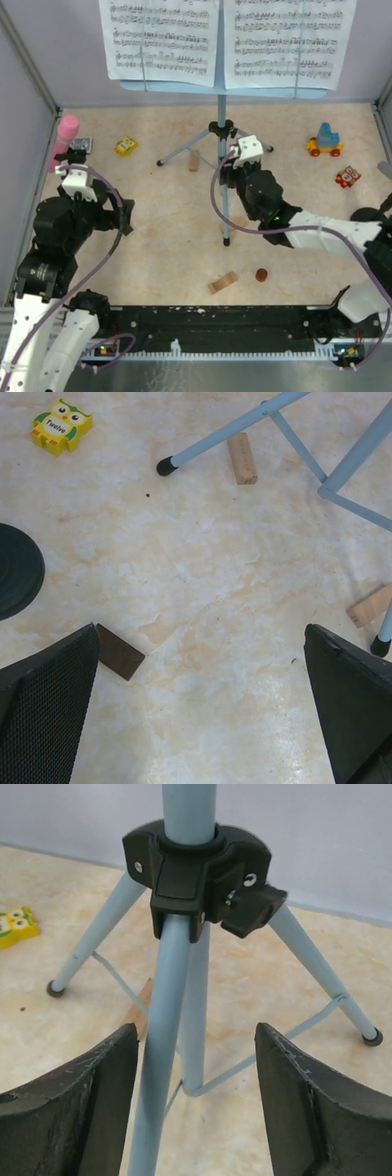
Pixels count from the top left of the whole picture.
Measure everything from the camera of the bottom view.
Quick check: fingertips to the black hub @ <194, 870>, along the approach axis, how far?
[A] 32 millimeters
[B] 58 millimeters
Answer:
A
